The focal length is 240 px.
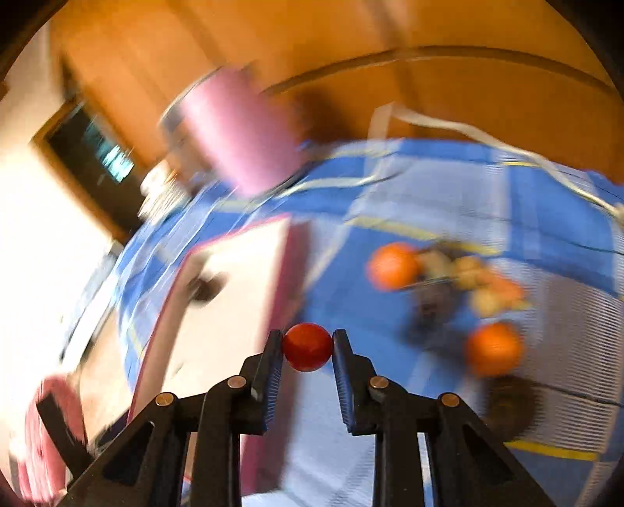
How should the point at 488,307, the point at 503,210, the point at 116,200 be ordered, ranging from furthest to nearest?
the point at 116,200 → the point at 503,210 → the point at 488,307

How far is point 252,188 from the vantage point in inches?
15.35

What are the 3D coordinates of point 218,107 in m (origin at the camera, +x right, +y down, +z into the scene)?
(-0.135, -0.248, 0.282)

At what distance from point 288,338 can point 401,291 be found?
129 mm

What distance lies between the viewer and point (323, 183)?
0.347 metres

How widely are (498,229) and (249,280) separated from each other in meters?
0.293

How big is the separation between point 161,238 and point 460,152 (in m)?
0.728

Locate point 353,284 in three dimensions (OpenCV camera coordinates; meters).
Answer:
(0.044, 0.011, 0.228)

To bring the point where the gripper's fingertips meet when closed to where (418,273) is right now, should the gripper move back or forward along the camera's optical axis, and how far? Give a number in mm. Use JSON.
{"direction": "forward", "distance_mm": 48}

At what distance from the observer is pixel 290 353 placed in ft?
0.368

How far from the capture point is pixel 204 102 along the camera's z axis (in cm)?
27.3

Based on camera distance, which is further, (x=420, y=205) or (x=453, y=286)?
(x=420, y=205)

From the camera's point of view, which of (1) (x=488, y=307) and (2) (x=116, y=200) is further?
(2) (x=116, y=200)

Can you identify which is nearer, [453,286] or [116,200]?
[453,286]

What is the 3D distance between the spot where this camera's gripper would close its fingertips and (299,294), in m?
0.118

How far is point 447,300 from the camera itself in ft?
0.587

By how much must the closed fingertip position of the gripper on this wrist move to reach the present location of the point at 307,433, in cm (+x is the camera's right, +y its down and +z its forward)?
(-0.1, 9.0, 2.9)

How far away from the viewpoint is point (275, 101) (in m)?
0.428

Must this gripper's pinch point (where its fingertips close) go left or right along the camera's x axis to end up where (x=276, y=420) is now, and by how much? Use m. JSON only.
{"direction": "left", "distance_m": 0.027}

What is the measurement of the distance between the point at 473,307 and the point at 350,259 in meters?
0.132

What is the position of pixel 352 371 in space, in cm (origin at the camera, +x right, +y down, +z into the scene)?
(1.7, 3.8, 8.5)

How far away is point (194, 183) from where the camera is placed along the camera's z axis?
0.727 m

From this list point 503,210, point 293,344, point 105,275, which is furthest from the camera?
point 105,275

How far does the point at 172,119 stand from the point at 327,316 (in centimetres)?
40.1

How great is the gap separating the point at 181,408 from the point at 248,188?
383 mm

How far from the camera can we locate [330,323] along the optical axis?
213 millimetres

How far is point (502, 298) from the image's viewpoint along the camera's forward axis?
5.46 inches
